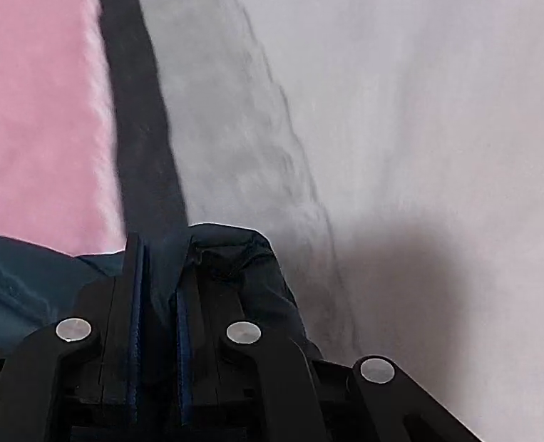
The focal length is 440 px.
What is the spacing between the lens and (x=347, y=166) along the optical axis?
17.6 centimetres

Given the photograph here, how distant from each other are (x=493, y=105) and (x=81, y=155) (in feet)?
0.639

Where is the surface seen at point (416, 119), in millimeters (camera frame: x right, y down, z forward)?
(64, -40, 176)

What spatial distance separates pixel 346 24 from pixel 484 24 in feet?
0.238

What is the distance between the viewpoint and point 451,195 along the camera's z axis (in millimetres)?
165

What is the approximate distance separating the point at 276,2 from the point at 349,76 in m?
0.061

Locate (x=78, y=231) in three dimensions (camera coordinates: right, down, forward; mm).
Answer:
(-85, 6, 181)

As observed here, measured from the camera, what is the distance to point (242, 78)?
0.197m

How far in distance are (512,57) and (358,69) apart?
7.9 cm

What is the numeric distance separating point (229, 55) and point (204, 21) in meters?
0.030

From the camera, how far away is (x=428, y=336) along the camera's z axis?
0.497 feet

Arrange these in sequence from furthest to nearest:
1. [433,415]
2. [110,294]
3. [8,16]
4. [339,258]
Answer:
[8,16] > [339,258] > [110,294] > [433,415]

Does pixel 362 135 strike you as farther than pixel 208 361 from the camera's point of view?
Yes

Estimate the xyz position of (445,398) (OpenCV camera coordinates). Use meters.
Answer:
(0.068, 0.067, 0.144)

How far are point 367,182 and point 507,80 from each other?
0.277 ft

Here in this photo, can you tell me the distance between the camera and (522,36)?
0.578 feet

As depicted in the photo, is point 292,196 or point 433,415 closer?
point 433,415

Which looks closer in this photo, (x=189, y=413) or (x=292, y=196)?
(x=189, y=413)

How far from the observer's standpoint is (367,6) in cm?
19.8

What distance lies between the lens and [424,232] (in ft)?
0.536

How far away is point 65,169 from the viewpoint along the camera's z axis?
0.634ft

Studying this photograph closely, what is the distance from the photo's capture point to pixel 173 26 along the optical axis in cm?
21.5

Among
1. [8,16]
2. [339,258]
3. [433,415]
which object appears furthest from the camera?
[8,16]
